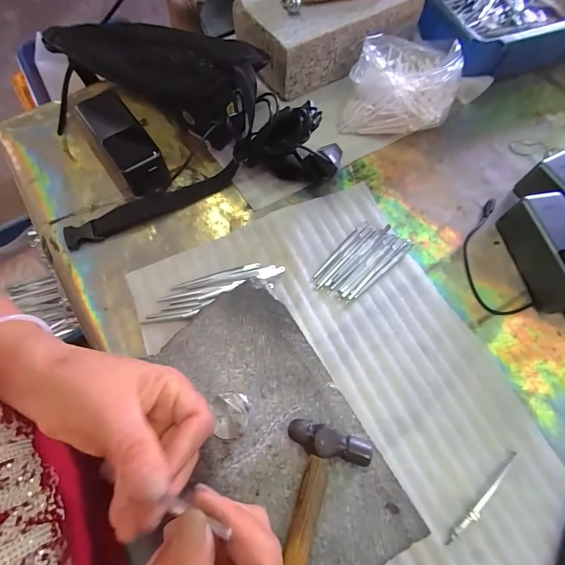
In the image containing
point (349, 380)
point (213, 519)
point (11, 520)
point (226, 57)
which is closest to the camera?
point (213, 519)

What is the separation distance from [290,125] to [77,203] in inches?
11.10

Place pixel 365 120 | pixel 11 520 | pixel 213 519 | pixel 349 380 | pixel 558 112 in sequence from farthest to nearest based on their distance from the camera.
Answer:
pixel 558 112 > pixel 365 120 > pixel 349 380 > pixel 11 520 > pixel 213 519

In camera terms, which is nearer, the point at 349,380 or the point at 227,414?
the point at 227,414

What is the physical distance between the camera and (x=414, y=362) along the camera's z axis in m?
0.344

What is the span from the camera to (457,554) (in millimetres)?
284

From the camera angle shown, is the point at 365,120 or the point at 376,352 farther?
the point at 365,120

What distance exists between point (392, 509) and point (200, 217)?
354 millimetres

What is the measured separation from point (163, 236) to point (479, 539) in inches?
17.44

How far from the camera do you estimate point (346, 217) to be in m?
0.406

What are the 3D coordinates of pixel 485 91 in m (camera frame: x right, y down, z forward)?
(0.312, -0.294, 0.496)

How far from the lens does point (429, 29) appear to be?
1.597ft

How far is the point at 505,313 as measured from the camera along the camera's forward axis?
36.8 cm

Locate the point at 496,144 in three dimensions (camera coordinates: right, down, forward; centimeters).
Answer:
(31.6, -20.3, 47.5)

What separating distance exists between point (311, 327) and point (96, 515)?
0.249 m

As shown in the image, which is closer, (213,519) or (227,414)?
(213,519)

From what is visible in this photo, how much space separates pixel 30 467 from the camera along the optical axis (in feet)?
0.708

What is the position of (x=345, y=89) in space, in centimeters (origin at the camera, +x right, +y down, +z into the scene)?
(10.0, -30.3, 50.6)

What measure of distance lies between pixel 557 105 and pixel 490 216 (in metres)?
0.280

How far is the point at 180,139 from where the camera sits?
46.1 centimetres

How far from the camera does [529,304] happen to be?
1.224 ft

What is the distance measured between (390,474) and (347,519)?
47 millimetres

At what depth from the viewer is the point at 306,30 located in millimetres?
421
